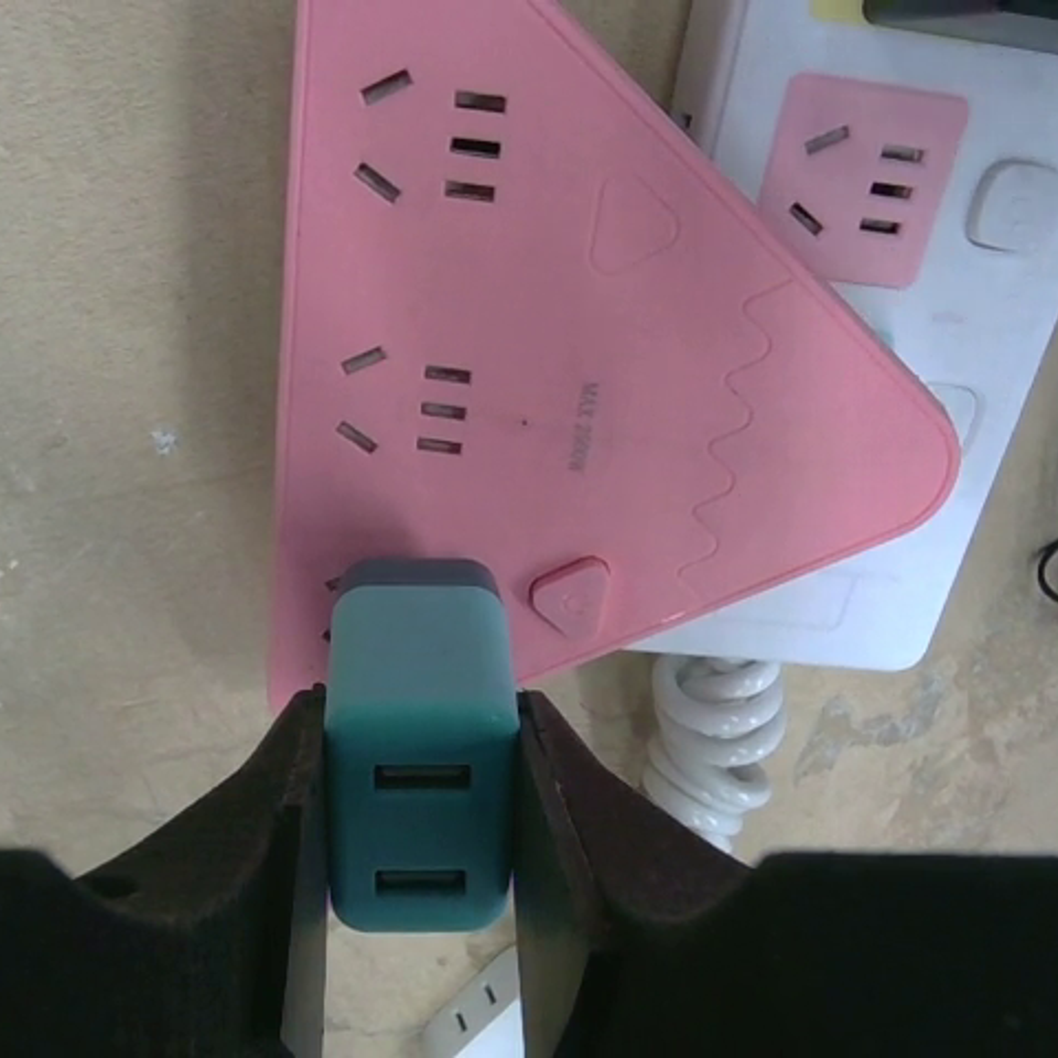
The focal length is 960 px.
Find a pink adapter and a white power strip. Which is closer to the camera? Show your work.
Pink adapter: at (547, 375), depth ≈ 15.5 cm
White power strip: at (1010, 274), depth ≈ 18.5 cm
Comparison: 15.5 < 18.5
Answer: pink adapter
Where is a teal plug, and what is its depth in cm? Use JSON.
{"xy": [417, 776], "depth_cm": 12.3}
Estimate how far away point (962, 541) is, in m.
0.205
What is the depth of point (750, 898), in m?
0.041
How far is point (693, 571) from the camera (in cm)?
16.9
